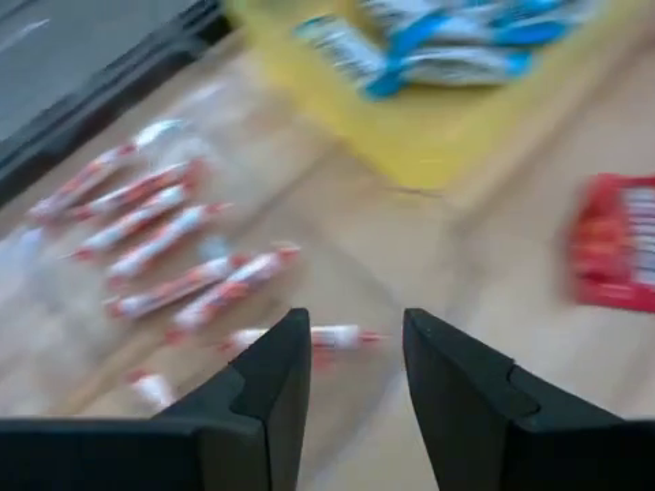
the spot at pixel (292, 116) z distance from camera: 30.7 cm
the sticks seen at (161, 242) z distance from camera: 26.3 cm
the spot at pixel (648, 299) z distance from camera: 23.7 cm
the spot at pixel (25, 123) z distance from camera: 30.8 cm
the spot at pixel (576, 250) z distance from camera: 24.9 cm
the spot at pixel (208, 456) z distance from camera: 3.7 cm
